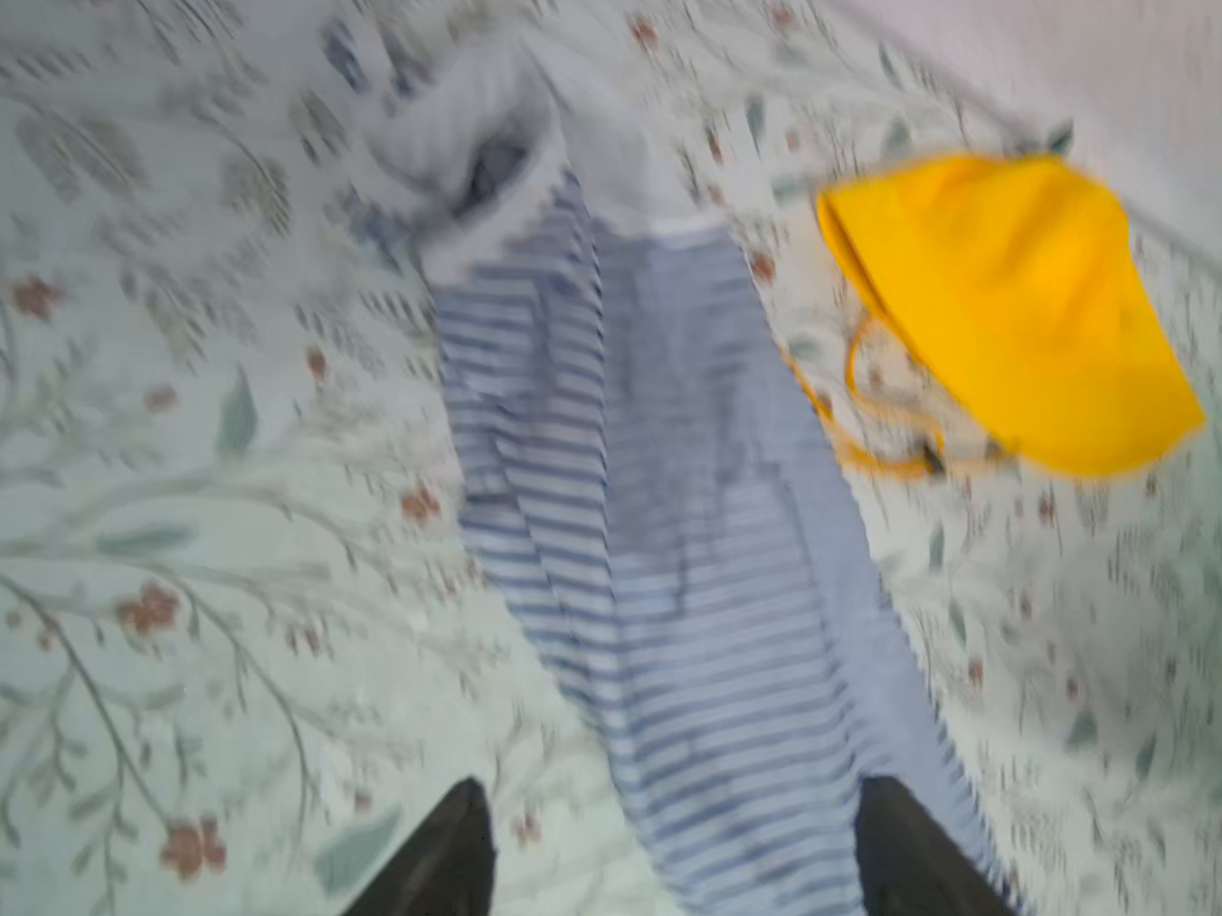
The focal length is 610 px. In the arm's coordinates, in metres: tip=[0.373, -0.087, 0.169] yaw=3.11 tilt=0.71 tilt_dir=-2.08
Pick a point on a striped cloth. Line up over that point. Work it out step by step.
Striped cloth: pixel (691, 632)
Where the gripper would land: (525, 664)
Gap right in the picture: about 0.063 m
Gap up in the picture: about 0.011 m
Picture right, in the arm's axes = (cos(yaw), sin(yaw)) = (cos(3.11), sin(3.11)) = (-1.000, 0.032)
Picture up, in the arm's axes = (-sin(yaw), cos(yaw)) = (-0.032, -1.000)
Move = gap right * picture right + gap up * picture up = 0.063 * (-1.000, 0.032) + 0.011 * (-0.032, -1.000) = (-0.063, -0.009) m
New position = tip + move = (0.373, -0.087) + (-0.063, -0.009) = (0.310, -0.096) m
Distance to move = sqrt((-0.063)^2 + (-0.009)^2) = 0.064 m
Already lined up (within 0.02 m)? 0.064 >= 0.02, so no
